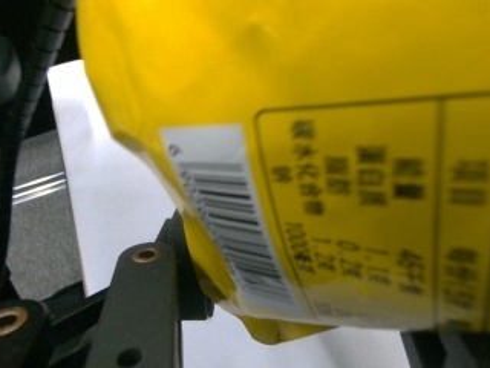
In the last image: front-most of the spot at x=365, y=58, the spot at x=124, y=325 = spot at x=365, y=58
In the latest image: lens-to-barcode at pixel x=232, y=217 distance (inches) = 2
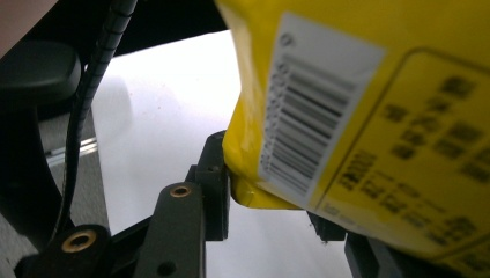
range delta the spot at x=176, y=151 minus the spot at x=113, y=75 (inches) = -3
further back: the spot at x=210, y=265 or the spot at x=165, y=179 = spot at x=165, y=179
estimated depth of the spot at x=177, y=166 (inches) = 9
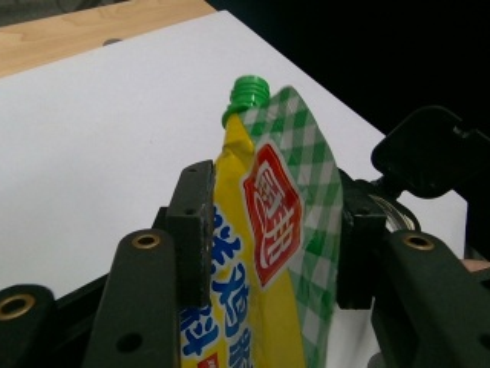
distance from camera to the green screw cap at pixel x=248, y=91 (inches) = 5
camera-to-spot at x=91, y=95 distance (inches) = 13
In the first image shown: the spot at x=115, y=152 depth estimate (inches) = 10
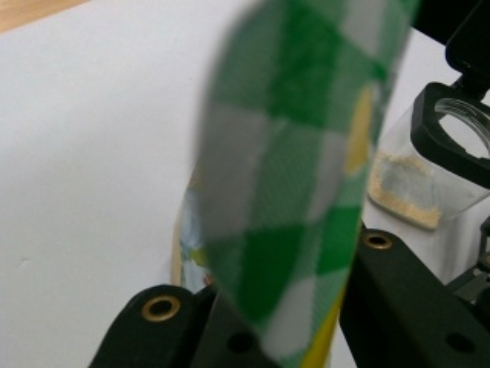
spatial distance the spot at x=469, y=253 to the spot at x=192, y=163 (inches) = 9
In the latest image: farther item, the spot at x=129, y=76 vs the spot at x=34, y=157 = spot at x=129, y=76
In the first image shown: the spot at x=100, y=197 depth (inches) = 9
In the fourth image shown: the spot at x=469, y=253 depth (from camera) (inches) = 10
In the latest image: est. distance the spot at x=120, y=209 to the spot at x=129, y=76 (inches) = 5
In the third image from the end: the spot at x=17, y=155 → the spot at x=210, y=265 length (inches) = 9
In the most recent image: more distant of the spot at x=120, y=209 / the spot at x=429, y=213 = spot at x=429, y=213
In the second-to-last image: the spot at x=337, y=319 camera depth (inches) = 12
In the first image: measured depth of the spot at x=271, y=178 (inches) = 2
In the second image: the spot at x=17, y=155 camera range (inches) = 10
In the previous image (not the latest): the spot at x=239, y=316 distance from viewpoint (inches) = 4
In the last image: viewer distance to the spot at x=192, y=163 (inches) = 10
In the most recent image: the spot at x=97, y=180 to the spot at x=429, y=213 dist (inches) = 10
